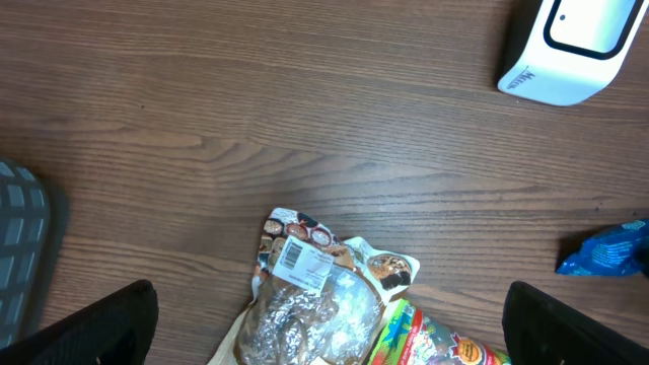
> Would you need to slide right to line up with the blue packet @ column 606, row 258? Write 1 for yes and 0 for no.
1
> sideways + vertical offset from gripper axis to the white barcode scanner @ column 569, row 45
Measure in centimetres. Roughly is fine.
Move the gripper 22cm to the right and 6cm up.
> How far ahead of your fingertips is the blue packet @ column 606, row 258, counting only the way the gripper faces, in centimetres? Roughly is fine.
Something like 19cm.
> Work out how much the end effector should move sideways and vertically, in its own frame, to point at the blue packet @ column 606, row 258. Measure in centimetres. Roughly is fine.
The alignment correction needed for the blue packet @ column 606, row 258 in gripper coordinates is 28cm to the right and 13cm down.
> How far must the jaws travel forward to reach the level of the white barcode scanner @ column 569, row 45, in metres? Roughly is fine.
0.25m.
